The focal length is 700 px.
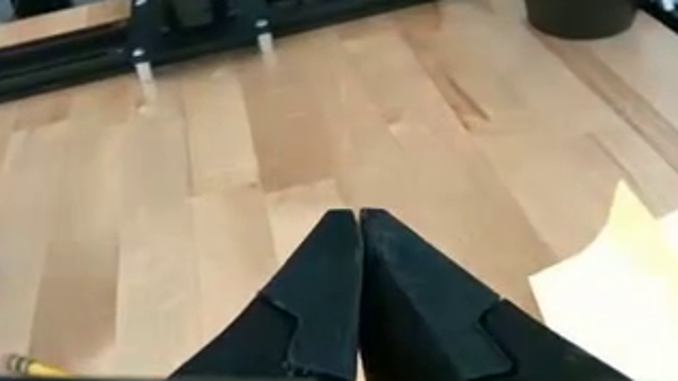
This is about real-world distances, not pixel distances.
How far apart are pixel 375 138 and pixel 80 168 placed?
0.210 meters

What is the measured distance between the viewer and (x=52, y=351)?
14.48 inches

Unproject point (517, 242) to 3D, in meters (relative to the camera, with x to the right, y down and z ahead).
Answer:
(0.095, 0.027, 0.388)

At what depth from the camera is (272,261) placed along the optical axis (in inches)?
15.73

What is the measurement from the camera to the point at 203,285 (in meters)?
0.391

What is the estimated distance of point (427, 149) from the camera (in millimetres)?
457

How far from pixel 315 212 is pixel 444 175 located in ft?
0.273

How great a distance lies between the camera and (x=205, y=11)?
0.578m

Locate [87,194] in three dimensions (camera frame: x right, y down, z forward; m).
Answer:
(-0.171, 0.003, 0.465)

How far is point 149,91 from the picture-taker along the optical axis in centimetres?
55.8

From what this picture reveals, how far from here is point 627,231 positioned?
32.1 centimetres

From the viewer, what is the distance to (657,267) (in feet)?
0.988

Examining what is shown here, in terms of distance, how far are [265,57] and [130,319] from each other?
0.900 feet

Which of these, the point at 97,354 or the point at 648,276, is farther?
the point at 97,354

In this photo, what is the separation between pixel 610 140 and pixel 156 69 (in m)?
0.363

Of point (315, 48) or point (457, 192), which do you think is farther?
point (315, 48)

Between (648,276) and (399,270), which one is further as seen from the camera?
(648,276)
